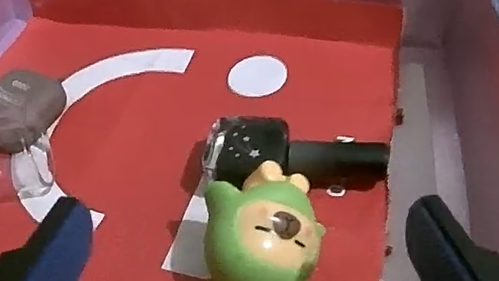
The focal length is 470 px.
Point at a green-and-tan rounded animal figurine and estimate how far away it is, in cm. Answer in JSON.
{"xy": [265, 234], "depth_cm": 14.7}
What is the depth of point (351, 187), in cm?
19.8
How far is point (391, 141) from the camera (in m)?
0.221
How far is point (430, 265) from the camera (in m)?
0.091
